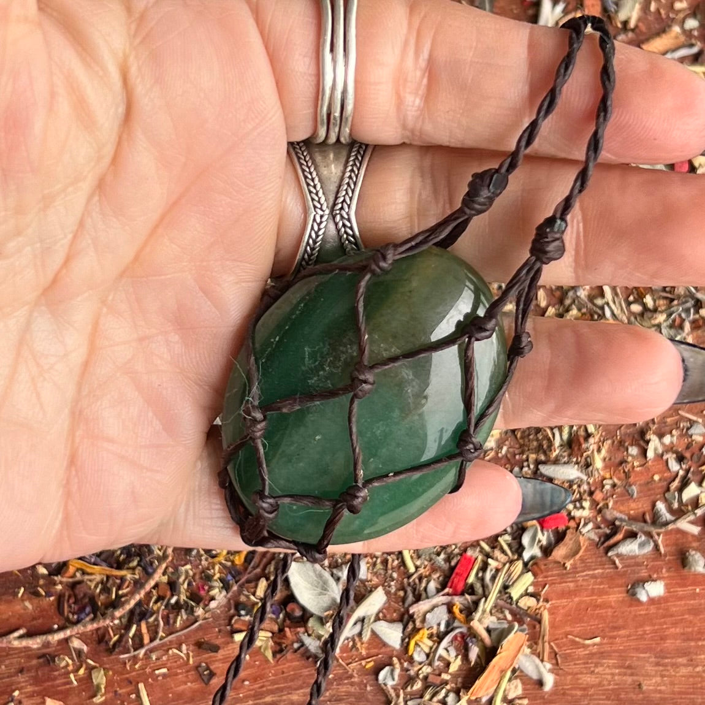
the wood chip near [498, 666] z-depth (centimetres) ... 21.8
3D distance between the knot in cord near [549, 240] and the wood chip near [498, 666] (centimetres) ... 8.3
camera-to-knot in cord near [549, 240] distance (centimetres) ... 17.4
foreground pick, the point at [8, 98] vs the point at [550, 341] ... point at [8, 98]
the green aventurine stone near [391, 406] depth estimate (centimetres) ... 17.4
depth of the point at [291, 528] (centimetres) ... 18.3
